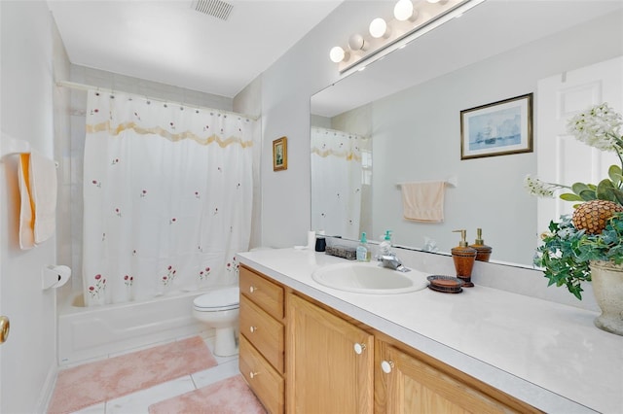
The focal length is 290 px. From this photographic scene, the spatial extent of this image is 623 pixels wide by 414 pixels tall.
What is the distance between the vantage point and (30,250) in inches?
54.9

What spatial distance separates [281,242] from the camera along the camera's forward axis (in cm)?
247

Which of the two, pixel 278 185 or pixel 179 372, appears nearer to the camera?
pixel 179 372

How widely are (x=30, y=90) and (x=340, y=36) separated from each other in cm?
169

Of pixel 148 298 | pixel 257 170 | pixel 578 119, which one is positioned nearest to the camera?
pixel 578 119

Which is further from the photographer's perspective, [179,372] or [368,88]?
[179,372]

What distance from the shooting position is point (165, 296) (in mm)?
2488

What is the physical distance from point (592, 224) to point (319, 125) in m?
1.57

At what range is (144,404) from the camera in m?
1.66

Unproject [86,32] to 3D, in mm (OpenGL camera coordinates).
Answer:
(-1633, 1266, -2121)

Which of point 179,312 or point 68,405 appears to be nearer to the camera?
point 68,405

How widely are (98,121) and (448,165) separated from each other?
98.1 inches

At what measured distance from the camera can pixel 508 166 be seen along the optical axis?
3.50 feet

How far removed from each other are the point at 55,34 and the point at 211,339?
255 centimetres

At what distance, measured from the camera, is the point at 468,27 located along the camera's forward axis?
1189 mm

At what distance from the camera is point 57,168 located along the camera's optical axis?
2105mm

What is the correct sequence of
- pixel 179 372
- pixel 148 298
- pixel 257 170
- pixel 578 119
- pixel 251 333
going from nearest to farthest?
pixel 578 119 < pixel 251 333 < pixel 179 372 < pixel 148 298 < pixel 257 170

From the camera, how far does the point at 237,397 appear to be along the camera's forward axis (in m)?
1.72

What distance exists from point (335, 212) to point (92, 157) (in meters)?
1.90

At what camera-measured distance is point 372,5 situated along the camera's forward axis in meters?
1.60

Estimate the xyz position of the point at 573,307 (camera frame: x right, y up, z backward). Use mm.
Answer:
(783, -301, -874)

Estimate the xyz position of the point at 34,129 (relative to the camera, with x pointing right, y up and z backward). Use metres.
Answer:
(-1.42, 0.40, -1.50)

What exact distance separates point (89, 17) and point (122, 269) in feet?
5.95
